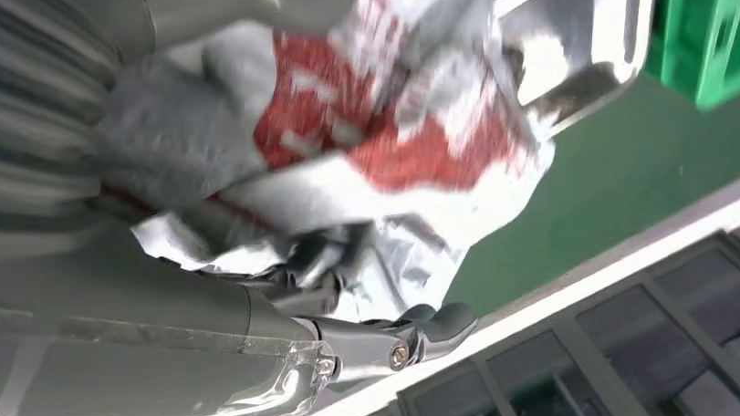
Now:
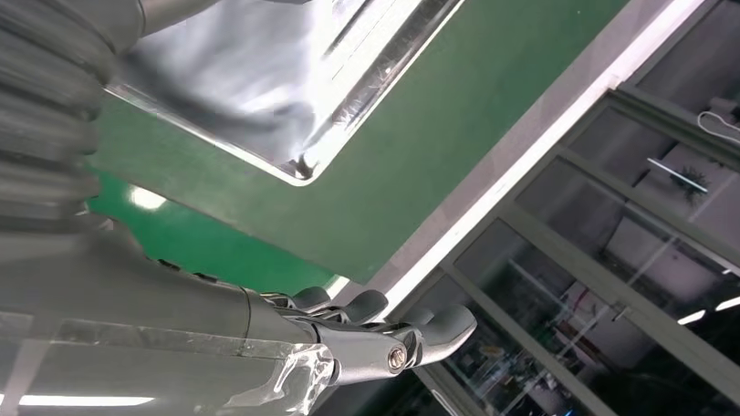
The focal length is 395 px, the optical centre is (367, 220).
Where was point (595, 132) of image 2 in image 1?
[692, 271]
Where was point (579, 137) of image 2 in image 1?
[671, 270]
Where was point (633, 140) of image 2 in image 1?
out of view
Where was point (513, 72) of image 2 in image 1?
[570, 220]
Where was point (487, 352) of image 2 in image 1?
out of view
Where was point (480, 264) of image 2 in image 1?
[515, 371]
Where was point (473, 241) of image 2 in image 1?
[515, 343]
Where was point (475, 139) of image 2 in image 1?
[505, 279]
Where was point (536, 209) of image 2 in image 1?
[597, 334]
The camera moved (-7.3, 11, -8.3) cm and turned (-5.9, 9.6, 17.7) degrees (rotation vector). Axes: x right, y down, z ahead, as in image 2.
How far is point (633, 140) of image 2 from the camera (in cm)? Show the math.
In image 1: out of view, so can't triangulate
Depth ≈ 241.0 cm
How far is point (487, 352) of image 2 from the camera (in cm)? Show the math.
In image 1: out of view, so can't triangulate
Depth ≈ 232.1 cm
